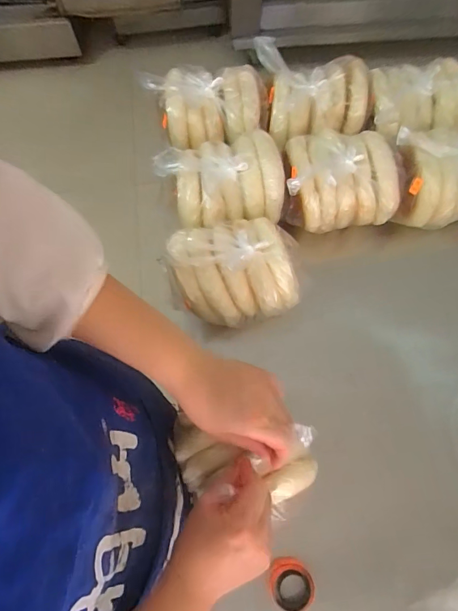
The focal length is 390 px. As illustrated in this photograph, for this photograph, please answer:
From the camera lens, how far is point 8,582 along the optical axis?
0.524 feet

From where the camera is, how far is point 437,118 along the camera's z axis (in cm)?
60.5

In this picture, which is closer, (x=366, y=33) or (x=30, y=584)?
(x=30, y=584)

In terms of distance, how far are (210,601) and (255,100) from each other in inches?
23.67

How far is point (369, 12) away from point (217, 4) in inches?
25.96

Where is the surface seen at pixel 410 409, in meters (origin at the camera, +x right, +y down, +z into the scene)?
(0.266, 0.152, 0.576)

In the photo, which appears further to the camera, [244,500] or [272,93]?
[272,93]

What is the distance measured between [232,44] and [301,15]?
31.1 centimetres

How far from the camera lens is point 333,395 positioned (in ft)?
2.04

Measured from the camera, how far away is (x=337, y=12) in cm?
165.3

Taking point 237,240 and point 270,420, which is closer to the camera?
point 270,420

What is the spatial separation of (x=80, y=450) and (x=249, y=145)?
45.2cm

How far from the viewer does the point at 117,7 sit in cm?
161.1

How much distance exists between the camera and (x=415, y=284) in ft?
2.40

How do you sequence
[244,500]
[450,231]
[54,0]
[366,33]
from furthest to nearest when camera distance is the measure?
1. [366,33]
2. [54,0]
3. [450,231]
4. [244,500]

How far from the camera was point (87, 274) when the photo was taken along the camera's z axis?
336mm

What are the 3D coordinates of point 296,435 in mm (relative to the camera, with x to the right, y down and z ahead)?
(66, 125, 381)

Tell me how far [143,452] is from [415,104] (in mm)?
616

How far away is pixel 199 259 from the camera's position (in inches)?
19.07

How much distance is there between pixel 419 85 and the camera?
0.59 m

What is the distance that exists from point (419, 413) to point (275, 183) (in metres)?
0.39

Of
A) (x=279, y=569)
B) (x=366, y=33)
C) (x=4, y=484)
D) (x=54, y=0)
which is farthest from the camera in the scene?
(x=366, y=33)

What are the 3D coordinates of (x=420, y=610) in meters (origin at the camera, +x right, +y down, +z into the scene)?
(0.226, 0.361, 0.465)
